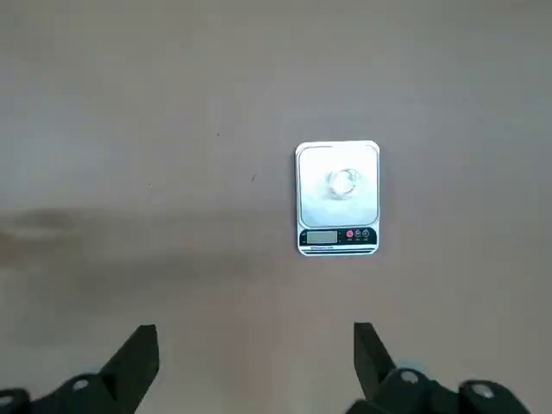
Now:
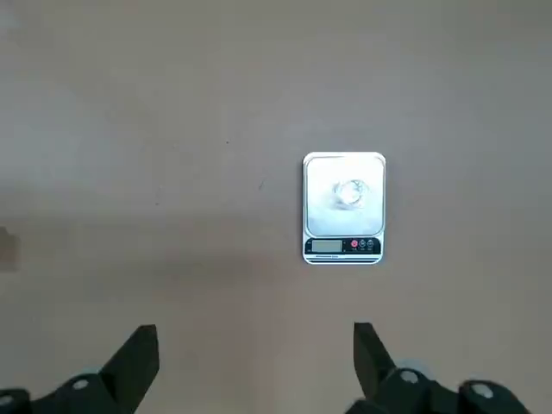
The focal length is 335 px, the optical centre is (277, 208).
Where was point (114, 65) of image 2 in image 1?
[98, 61]
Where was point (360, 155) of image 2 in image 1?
[353, 144]
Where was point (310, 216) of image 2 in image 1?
[304, 208]
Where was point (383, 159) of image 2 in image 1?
[376, 147]
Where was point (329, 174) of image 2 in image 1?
[322, 164]
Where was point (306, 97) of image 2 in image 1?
[296, 86]
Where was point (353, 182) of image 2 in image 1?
[346, 171]
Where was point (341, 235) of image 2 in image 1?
[336, 225]
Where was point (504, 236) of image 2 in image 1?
[502, 222]
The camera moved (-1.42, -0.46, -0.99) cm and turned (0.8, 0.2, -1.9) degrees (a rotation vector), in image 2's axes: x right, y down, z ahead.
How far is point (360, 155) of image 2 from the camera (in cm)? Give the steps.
Same point in image 1: (353, 144)
Lens distortion: small
With the camera's turn undone = (353, 144) rotated by (-0.8, -0.2, 1.9) degrees = (354, 151)
Disparity in x = 354 - 360 = -6 px, too small to triangulate
Depth by eye ~ 58.1 cm
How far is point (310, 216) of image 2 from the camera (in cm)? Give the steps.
Same point in image 1: (304, 208)
Lens distortion: small
With the camera's turn undone = (304, 208) rotated by (-0.8, -0.2, 1.9) degrees = (303, 214)
Disparity in x = 303 - 310 = -7 px, too small to triangulate
Depth by eye ~ 59.3 cm
